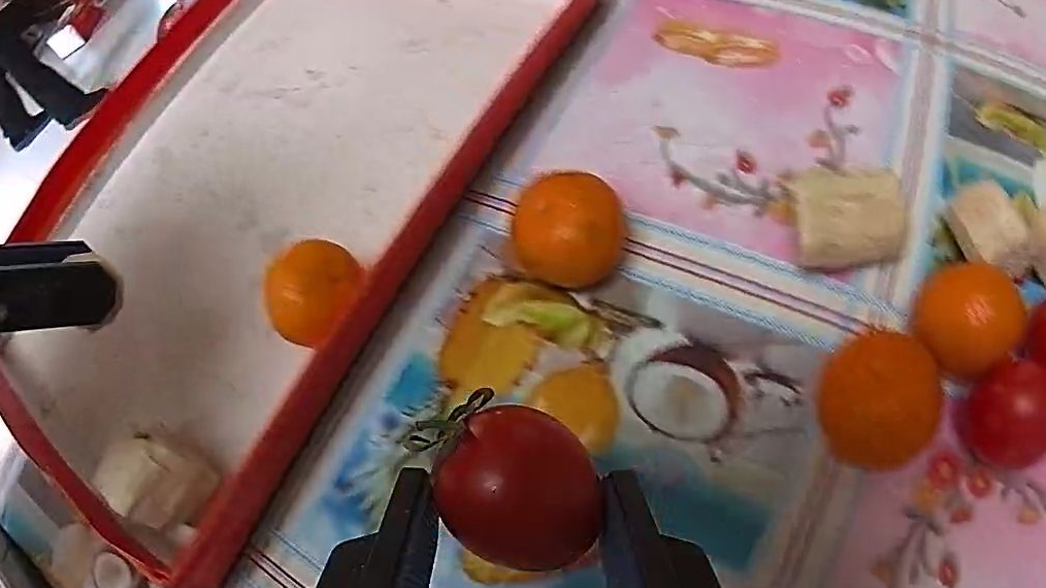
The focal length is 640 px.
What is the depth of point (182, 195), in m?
0.258
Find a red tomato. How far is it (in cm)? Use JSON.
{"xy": [520, 487], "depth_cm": 10.4}
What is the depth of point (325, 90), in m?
0.267
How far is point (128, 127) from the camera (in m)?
0.278
